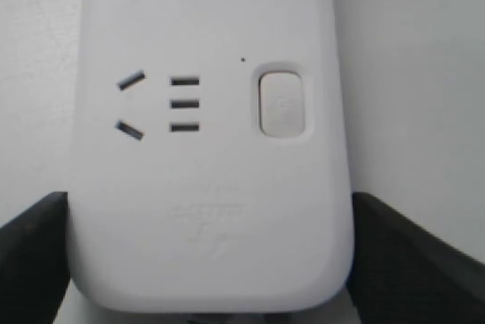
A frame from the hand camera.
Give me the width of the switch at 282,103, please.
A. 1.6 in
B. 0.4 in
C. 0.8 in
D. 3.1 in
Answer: B
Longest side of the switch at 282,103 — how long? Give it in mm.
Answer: 17 mm
